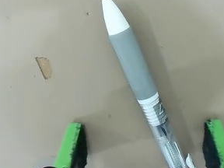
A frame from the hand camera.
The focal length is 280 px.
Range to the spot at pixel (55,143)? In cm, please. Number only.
16.3
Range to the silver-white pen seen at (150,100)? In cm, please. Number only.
13.6
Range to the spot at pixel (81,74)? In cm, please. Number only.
14.3
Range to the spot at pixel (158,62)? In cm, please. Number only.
13.7
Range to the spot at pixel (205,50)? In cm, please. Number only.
13.2
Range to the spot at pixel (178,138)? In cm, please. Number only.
15.4
